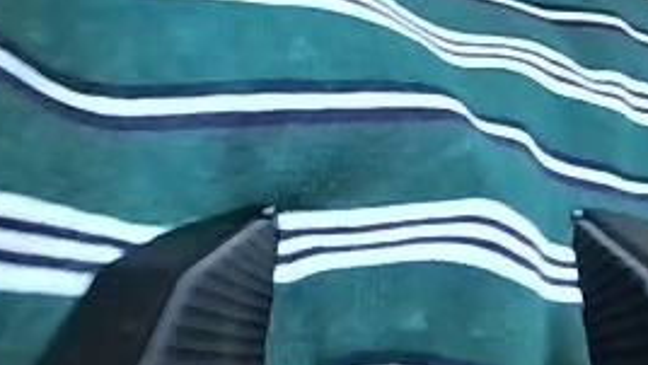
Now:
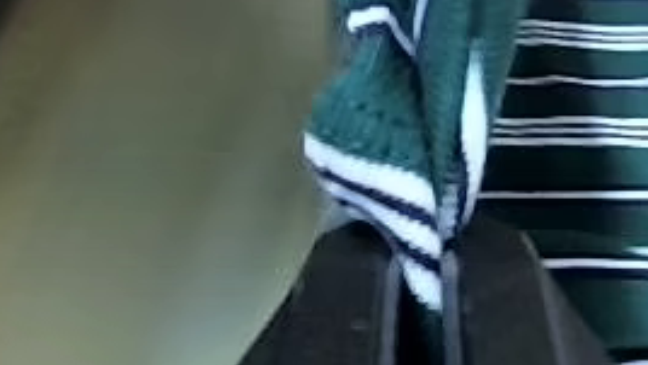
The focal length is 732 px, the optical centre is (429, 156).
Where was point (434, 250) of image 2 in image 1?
moved
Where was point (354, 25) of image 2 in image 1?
moved
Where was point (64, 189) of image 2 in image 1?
out of view
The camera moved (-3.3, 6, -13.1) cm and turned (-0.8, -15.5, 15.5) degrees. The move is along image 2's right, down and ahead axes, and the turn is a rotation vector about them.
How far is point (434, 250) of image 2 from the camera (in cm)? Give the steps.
Match in image 1: it moved, so can't triangulate
Depth: about 7.6 cm
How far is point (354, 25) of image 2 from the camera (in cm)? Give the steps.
Match in image 1: it moved, so can't triangulate
Depth: about 9.1 cm
